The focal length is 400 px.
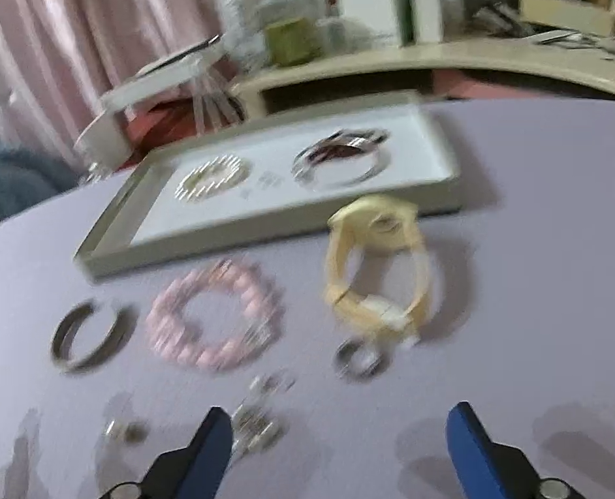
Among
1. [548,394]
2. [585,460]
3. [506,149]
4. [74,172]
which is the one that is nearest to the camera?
[585,460]

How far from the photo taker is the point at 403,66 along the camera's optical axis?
0.663 meters

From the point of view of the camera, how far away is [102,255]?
0.290 meters

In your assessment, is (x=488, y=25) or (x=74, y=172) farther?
(x=74, y=172)

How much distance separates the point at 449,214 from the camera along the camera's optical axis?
25.8cm

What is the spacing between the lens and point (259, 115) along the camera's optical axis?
0.743m

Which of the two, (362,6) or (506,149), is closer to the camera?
(506,149)

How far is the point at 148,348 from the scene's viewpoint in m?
0.233

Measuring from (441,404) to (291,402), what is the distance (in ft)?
0.228

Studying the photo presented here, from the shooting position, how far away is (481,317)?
18.8 cm

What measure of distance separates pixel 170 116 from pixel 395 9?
0.531m

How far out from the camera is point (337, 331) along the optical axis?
0.674 feet

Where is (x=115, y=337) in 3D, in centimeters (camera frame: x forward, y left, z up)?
(24.8, 13.2, -5.5)

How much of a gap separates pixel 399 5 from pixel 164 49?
0.661 meters

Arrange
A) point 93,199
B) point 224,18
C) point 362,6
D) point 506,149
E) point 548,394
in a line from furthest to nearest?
point 224,18 → point 362,6 → point 93,199 → point 506,149 → point 548,394

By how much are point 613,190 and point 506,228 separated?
0.364 ft

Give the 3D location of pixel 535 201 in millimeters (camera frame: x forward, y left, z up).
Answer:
(249, -157, 39)

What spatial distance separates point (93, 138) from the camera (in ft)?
2.237

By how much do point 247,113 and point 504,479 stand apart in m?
0.757

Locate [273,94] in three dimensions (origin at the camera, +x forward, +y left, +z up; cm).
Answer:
(75.5, 6.9, 30.8)

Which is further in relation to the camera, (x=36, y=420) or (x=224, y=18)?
(x=224, y=18)

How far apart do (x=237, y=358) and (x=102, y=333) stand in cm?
12.1

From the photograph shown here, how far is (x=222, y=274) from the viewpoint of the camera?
0.253m
